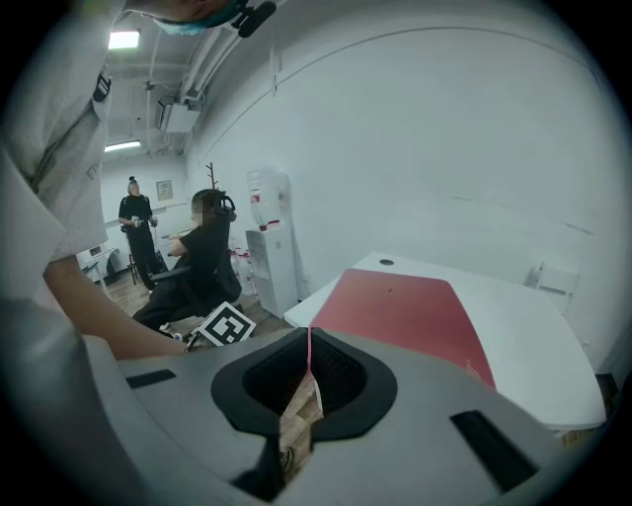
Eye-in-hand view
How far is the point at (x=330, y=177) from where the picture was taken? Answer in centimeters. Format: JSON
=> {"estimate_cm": 92}
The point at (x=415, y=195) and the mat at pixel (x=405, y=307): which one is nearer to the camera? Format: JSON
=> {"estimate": "mat at pixel (x=405, y=307)"}
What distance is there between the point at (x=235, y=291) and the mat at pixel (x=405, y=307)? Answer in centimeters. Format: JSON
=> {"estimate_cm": 117}
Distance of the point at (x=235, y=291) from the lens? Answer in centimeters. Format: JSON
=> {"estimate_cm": 111}
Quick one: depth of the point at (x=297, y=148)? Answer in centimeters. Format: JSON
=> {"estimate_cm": 99}
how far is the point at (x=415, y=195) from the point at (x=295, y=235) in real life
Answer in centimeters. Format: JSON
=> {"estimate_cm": 93}
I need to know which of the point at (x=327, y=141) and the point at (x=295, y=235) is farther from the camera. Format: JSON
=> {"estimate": "point at (x=295, y=235)"}
